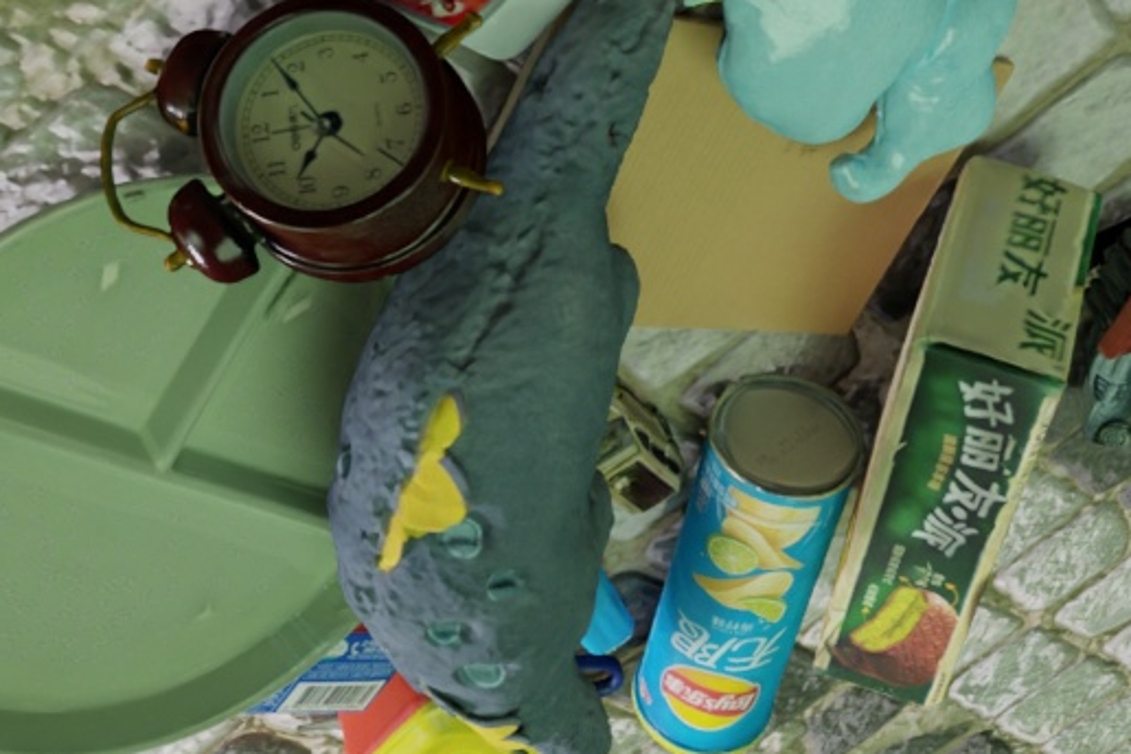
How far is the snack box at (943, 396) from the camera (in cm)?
86.7
